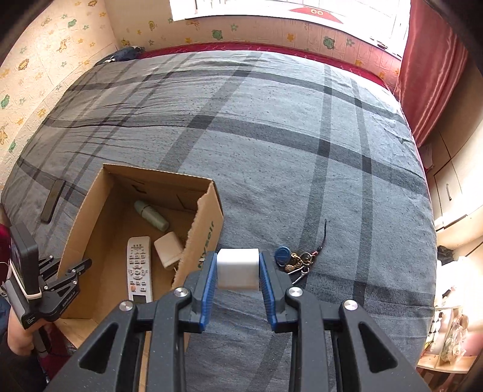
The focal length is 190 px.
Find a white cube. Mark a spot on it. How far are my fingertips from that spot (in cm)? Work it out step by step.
Where the fingertips would meet: at (240, 260), depth: about 12.9 cm
White cube: at (238, 268), depth: about 11.8 cm
Ahead = object depth - fingertip depth = 11.8 - 12.9 = -1.1 cm
Right of the fingertips: about -0.1 cm
Down from the fingertips: about 0.2 cm
Straight-line distance = sqrt(ahead^2 + right^2 + down^2) = sqrt((-1.1)^2 + (-0.1)^2 + 0.2^2) = 1.1 cm
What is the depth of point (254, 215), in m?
0.32
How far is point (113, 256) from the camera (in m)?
0.30
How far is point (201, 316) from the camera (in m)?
0.07
